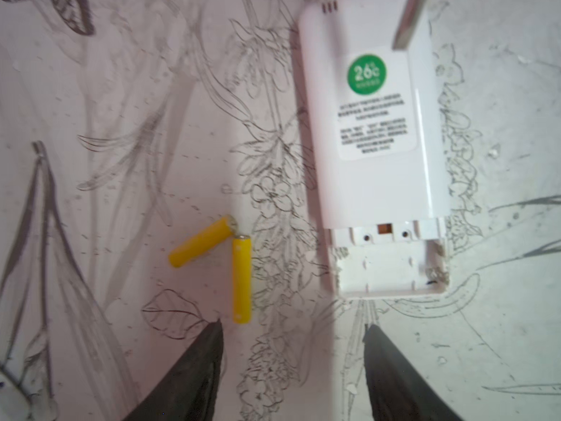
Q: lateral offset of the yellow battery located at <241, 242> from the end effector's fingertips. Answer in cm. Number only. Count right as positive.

-2.5

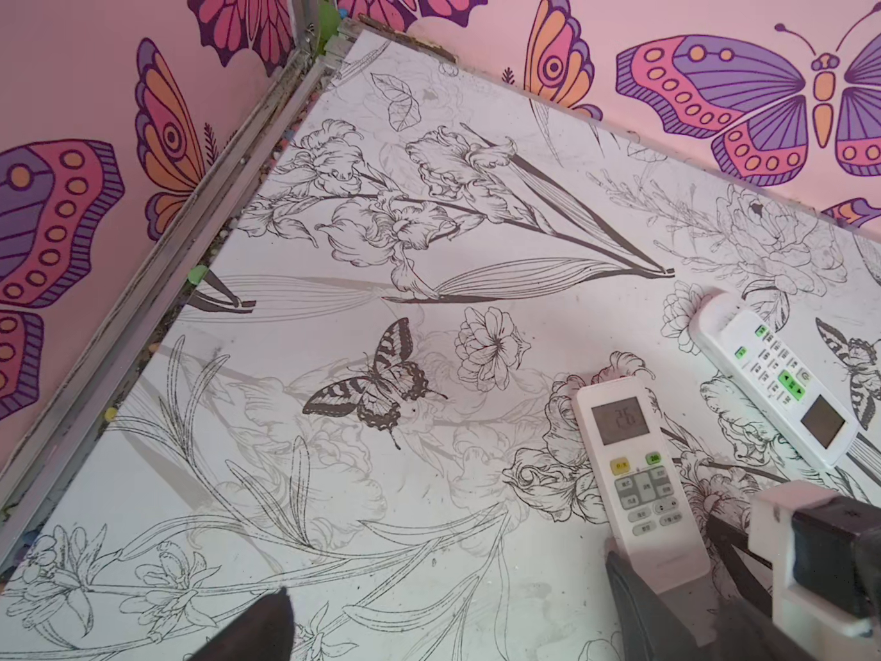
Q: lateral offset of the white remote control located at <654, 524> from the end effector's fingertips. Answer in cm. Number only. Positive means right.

10.3

